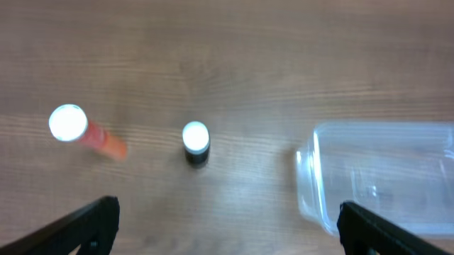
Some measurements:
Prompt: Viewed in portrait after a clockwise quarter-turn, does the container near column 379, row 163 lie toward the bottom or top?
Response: bottom

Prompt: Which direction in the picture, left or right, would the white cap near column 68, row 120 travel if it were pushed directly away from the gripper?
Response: left

